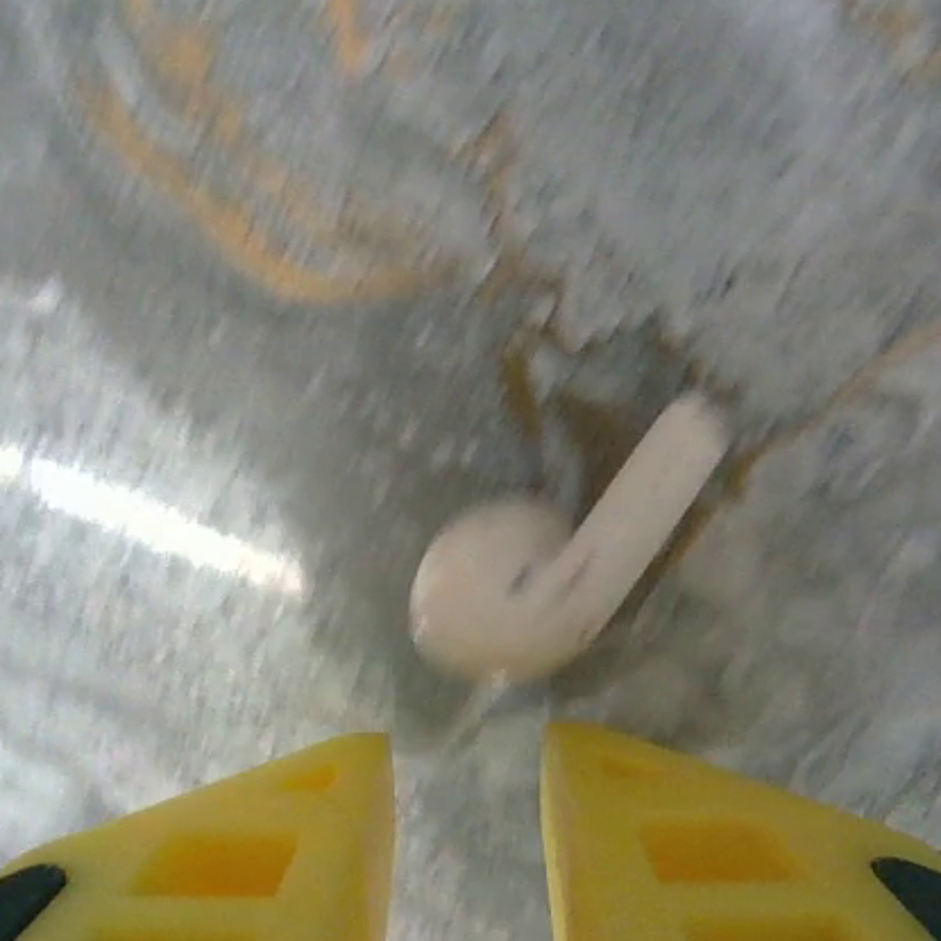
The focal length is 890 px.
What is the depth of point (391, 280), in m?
0.080
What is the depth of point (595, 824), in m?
0.070
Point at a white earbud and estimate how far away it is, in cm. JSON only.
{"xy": [513, 592], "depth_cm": 7.7}
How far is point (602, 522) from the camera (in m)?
0.083
